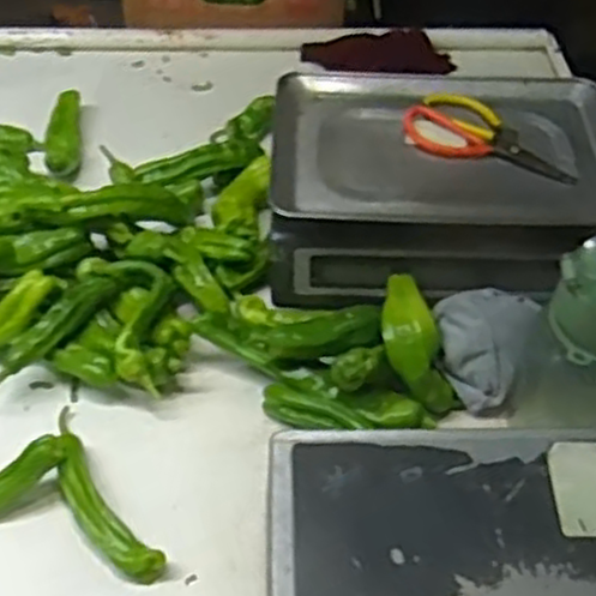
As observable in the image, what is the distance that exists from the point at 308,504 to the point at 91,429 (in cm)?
25.1

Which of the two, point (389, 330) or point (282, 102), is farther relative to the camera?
point (282, 102)

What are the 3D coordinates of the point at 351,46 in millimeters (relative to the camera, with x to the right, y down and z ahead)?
(71, -324, 1178)

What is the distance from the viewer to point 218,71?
1167 millimetres

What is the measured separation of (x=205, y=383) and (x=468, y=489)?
0.285 meters

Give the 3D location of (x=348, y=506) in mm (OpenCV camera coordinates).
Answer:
(34, 137, 593)

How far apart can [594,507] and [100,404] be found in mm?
416

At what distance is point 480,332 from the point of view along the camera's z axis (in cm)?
75.4

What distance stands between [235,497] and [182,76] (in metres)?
0.623

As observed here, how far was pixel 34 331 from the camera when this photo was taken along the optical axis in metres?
0.786

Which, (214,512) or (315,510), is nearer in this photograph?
(315,510)

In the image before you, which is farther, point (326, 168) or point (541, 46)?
point (541, 46)

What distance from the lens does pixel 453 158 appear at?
0.878 metres

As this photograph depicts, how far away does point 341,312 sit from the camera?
0.791m

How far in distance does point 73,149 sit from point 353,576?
61.9 centimetres

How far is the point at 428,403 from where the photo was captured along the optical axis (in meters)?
0.773

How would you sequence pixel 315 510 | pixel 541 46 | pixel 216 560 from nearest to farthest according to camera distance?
1. pixel 315 510
2. pixel 216 560
3. pixel 541 46

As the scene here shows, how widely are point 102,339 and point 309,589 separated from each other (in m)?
0.336

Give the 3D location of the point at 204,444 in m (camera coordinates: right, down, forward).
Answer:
(-0.078, 0.123, 0.765)

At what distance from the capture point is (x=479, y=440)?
2.079 ft

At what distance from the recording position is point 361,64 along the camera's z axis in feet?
3.874

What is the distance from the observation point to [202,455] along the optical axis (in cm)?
75.8

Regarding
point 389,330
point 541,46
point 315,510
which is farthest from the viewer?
point 541,46
